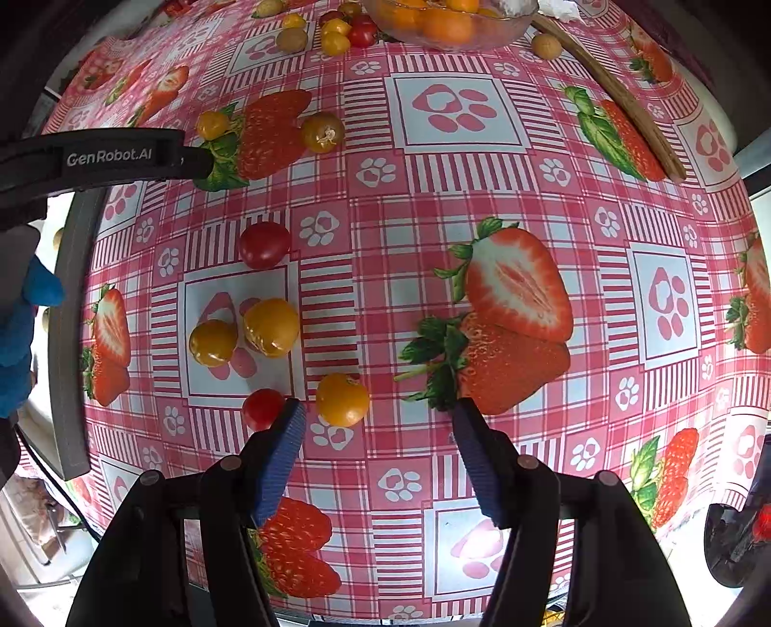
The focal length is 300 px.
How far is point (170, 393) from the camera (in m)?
0.138
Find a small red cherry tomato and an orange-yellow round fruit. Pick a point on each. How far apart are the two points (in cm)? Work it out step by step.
Small red cherry tomato: pixel (262, 409), depth ≈ 11.6 cm
Orange-yellow round fruit: pixel (342, 399), depth ≈ 11.2 cm
Difference in the image plane ≈ 3.6 cm
Depth difference = 11.6 − 11.2 = 0.4 cm
Distance = √(difference in the image plane² + depth difference²) = √(3.6² + 0.4²) = 3.6 cm
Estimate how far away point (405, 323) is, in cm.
12.9
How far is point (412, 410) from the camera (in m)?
0.126
